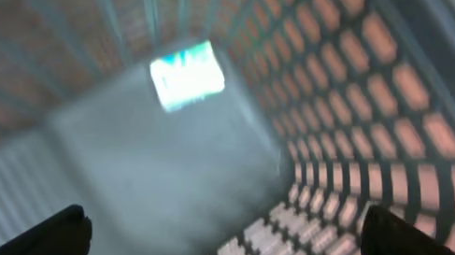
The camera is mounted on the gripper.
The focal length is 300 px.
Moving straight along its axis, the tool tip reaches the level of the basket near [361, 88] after 5 inches.
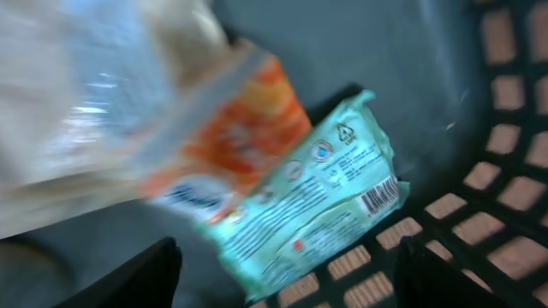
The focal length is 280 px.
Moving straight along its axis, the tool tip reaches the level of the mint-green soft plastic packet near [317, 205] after 2 inches.
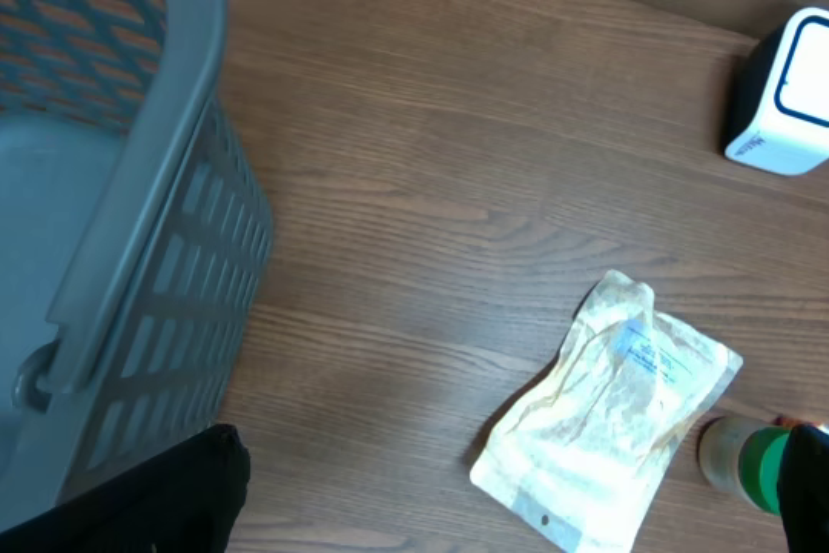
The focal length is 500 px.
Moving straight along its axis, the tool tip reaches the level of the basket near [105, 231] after 3 inches.
